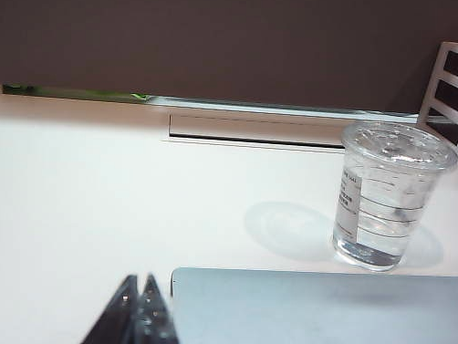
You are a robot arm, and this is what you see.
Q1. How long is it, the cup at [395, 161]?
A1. About 13.8 centimetres

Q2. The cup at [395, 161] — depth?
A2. About 34.0 centimetres

